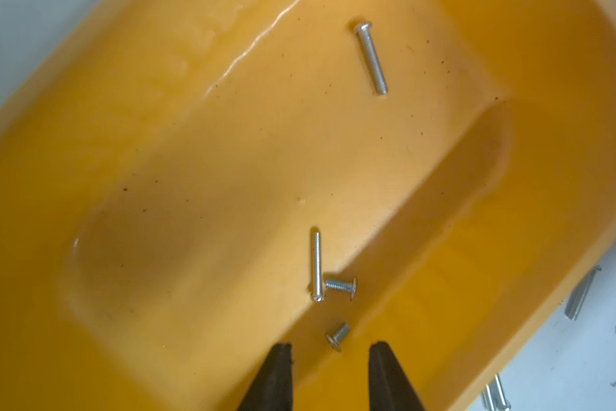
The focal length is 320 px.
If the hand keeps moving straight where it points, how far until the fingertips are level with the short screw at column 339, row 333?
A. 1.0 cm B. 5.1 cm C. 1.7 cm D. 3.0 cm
B.
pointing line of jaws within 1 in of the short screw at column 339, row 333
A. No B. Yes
A.
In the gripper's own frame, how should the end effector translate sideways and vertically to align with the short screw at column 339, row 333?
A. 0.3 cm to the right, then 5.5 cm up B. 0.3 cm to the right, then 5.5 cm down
B.
